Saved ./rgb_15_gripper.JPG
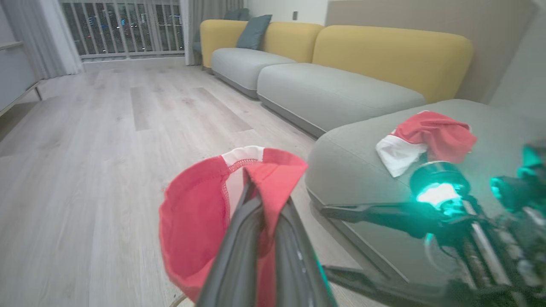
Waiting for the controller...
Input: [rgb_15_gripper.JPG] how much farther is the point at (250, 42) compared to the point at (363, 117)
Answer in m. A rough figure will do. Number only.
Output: 1.6
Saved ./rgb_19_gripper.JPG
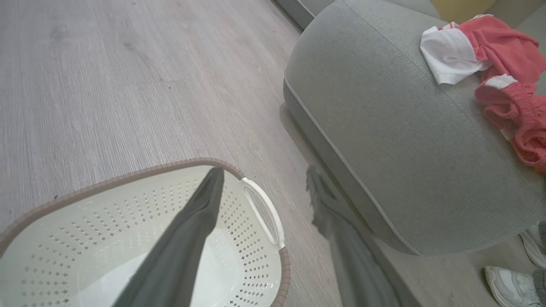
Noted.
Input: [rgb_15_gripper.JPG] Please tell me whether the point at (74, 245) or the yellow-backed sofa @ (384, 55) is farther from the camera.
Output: yellow-backed sofa @ (384, 55)
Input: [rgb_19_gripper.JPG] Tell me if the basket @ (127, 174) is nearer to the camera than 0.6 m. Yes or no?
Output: Yes
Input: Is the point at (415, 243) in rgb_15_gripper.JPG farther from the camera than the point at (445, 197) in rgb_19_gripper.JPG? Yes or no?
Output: Yes
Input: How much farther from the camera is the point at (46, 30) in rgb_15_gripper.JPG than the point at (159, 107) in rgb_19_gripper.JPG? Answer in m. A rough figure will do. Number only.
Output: 1.8
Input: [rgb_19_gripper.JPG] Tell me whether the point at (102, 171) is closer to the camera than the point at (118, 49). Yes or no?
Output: Yes
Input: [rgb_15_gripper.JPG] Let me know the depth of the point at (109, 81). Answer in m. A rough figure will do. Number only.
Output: 2.6
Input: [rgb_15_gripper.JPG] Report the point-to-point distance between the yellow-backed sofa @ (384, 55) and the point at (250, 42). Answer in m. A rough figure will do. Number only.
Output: 1.7
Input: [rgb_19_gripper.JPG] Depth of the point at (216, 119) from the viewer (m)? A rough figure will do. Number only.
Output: 0.6
